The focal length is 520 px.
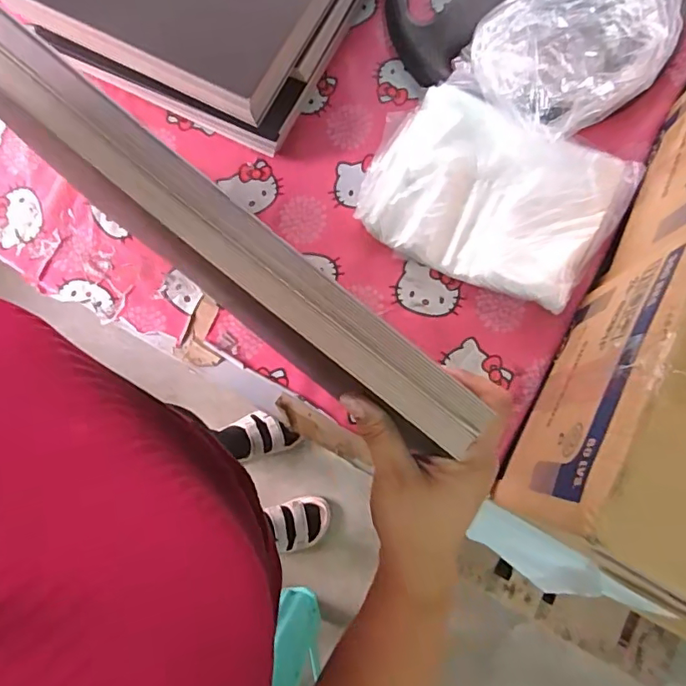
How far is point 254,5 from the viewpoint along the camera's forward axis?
1.037m

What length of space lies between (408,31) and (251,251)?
0.571 m

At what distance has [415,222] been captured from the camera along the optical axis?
658 millimetres

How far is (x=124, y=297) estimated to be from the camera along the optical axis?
0.672 meters

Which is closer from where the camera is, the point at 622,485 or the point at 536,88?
the point at 622,485

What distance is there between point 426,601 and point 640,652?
1132mm

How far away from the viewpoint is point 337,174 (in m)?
0.697

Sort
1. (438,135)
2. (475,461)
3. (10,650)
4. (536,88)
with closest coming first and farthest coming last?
(10,650)
(475,461)
(536,88)
(438,135)

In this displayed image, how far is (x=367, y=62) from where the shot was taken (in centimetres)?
72.9

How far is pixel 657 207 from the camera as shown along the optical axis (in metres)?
0.580

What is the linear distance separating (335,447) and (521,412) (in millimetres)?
227

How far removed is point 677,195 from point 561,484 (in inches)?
13.21

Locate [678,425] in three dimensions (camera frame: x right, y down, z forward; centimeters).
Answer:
(24.1, 5.9, 37.9)

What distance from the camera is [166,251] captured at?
75.4 cm

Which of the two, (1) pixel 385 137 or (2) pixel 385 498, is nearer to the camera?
(2) pixel 385 498

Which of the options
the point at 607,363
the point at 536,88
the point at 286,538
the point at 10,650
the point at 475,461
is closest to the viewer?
the point at 10,650

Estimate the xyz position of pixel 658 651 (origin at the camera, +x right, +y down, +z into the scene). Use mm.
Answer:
(663, 646, 1121)

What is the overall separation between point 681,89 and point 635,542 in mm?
620

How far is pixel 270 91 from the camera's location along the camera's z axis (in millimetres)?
656

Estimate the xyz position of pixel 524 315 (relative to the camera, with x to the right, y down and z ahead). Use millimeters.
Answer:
(228, -36, 655)

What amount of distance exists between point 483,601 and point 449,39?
1111mm

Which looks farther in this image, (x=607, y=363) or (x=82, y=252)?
(x=82, y=252)

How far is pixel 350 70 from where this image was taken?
0.730m
